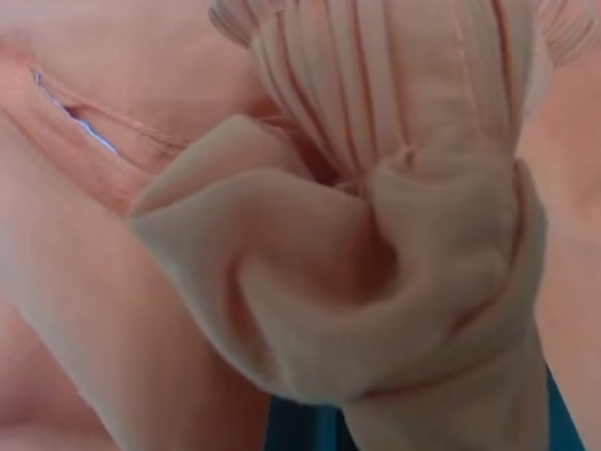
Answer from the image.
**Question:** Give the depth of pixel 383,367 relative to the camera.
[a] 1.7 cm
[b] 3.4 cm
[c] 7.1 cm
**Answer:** c

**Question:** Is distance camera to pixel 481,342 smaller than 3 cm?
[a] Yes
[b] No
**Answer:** b

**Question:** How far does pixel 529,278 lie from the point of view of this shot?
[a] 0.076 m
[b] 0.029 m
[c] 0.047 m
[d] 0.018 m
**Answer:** a

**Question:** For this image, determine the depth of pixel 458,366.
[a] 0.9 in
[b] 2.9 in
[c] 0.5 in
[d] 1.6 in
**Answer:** b

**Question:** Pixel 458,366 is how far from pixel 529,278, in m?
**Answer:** 0.017 m

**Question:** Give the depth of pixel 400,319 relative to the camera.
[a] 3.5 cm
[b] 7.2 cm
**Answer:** b

